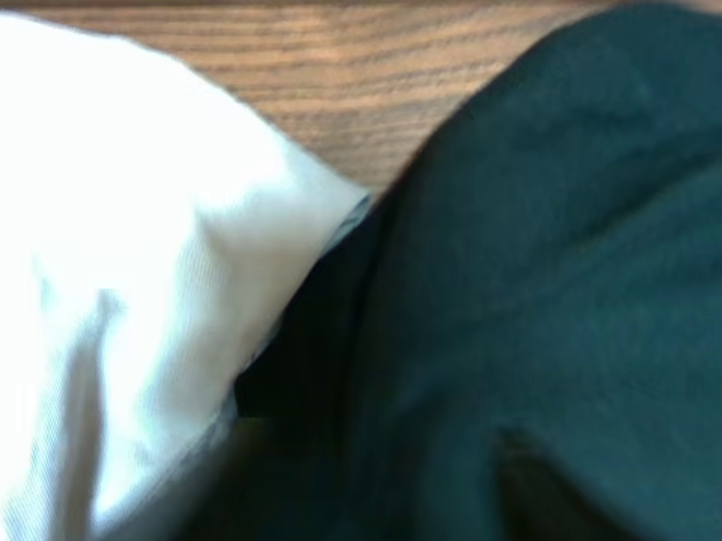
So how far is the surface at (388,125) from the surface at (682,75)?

roughly 110 mm

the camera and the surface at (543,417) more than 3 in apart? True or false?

true

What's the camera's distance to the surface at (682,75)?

roughly 175 mm

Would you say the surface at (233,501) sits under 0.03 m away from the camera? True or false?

false

